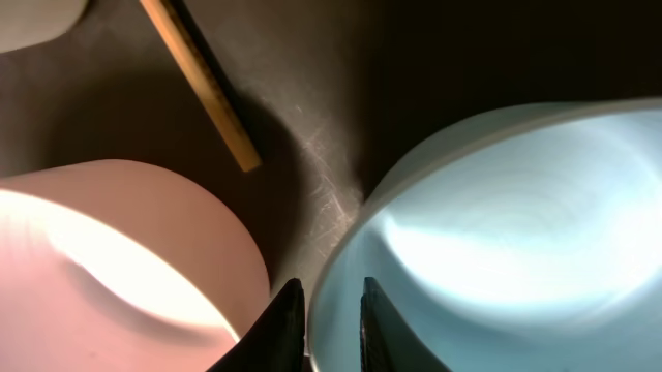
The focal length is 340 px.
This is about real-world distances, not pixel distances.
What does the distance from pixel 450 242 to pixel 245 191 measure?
0.07m

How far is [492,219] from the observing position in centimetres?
10.9

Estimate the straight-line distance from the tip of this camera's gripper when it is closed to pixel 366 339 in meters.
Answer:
0.02

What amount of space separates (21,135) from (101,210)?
82mm

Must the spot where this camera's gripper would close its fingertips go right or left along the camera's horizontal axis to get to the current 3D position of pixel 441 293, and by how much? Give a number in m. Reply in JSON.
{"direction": "right", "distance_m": 0.041}

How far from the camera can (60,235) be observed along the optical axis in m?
0.14

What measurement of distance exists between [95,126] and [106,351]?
3.93 inches

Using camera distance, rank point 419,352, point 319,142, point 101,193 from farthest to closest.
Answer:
point 319,142 → point 101,193 → point 419,352

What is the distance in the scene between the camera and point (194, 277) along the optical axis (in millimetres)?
83

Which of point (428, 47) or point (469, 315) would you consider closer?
point (428, 47)

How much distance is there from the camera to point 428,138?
0.10 metres

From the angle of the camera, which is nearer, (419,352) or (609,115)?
(419,352)

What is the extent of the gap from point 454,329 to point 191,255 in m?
0.09

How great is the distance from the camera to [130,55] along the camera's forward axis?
10.6 cm

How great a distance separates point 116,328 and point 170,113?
0.11m

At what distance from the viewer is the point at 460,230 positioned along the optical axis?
0.366ft

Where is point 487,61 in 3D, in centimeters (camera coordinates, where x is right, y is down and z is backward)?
(4.4, -3.4, -9.1)

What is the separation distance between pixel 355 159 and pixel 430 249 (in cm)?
4.1

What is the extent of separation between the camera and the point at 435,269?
0.388 ft

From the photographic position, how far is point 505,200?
106mm

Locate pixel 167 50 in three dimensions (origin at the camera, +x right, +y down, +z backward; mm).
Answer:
(-50, -42, -103)

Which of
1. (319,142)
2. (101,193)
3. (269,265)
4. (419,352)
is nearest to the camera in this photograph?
(419,352)

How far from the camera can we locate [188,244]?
0.293ft

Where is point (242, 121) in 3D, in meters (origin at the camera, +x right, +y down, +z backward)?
(-0.028, -0.021, -0.110)

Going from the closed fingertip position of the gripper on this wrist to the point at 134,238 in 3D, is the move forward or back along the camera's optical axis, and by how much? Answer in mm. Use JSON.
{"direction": "back", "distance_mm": 17}

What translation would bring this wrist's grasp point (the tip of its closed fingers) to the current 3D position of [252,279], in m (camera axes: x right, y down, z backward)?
(-0.025, -0.003, -0.017)

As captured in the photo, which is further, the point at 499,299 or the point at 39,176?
the point at 499,299
